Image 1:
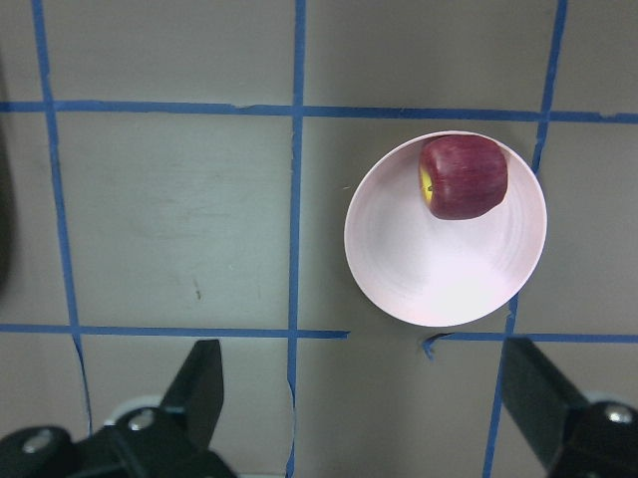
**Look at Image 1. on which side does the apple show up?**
right

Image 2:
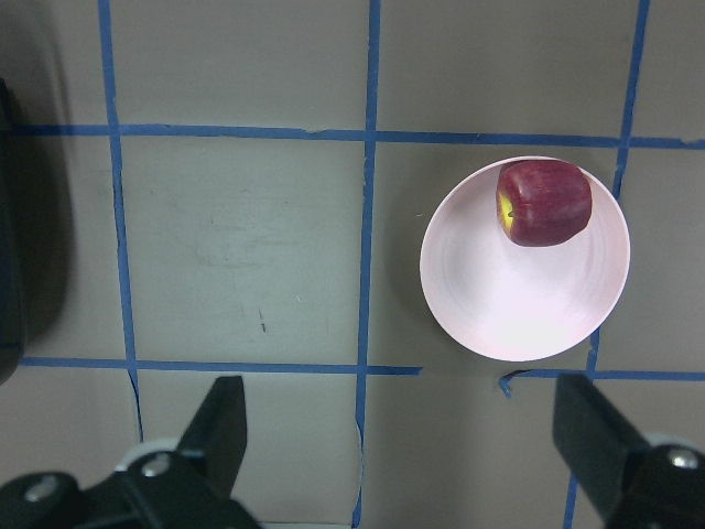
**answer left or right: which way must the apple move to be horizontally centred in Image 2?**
left

